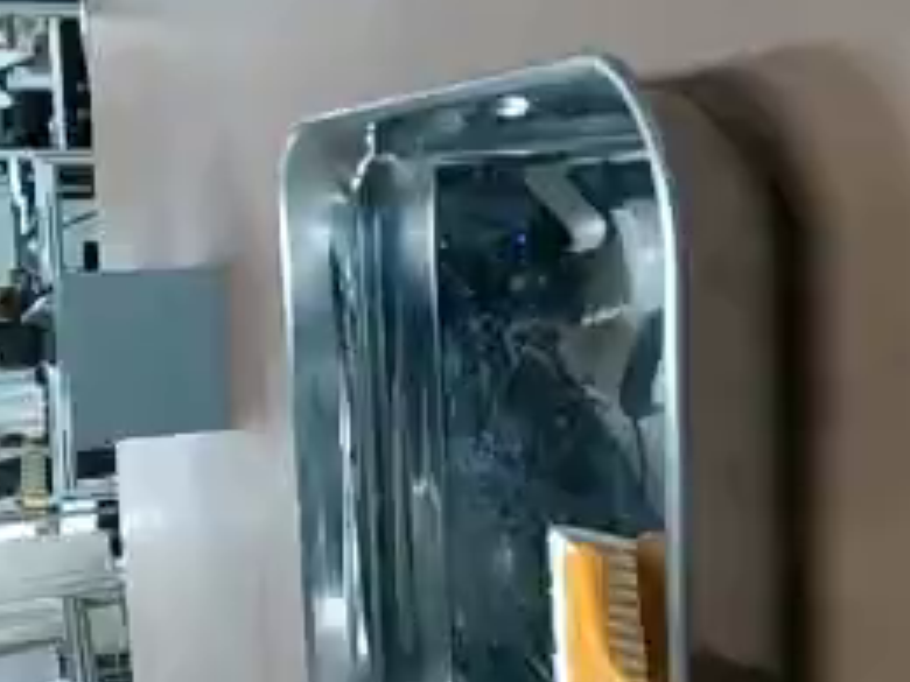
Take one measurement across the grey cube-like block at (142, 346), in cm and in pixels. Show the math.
True size ≈ 8.8 cm
Edge pixels: (139, 270), (147, 434)
Size in pixels = sqrt((147 - 139)^2 + (434 - 270)^2) = 164 px
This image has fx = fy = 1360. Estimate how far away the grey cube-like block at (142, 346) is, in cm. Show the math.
Depth = focal length * true size / size in pixels = 1360 * 8.8 / 164 = 73.0 cm
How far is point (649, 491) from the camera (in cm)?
23.5
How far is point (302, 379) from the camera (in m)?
0.406
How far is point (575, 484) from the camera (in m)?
0.267
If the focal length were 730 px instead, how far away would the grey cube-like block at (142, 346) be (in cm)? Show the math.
Depth = focal length * true size / size in pixels = 730 * 8.8 / 164 = 39.2 cm
